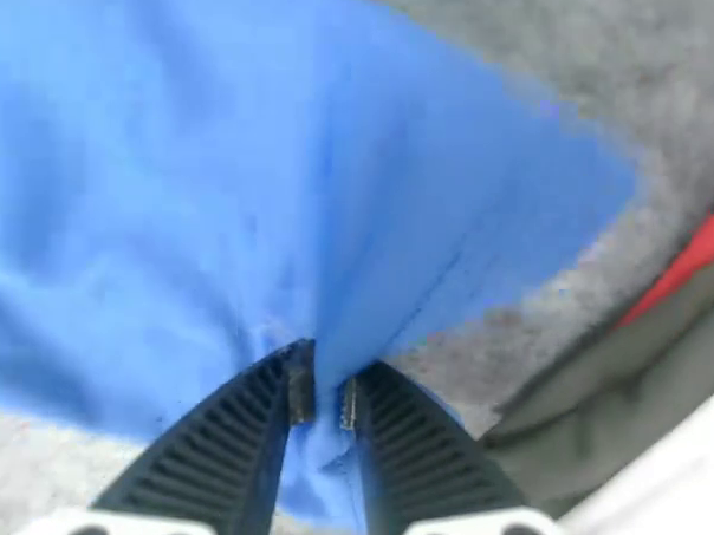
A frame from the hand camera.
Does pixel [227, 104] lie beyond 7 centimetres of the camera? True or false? true
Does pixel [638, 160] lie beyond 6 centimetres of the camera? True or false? true
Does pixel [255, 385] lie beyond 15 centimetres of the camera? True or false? false
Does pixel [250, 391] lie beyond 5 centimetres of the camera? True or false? true
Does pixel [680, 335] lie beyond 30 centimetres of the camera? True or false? false
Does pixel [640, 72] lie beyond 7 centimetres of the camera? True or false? true
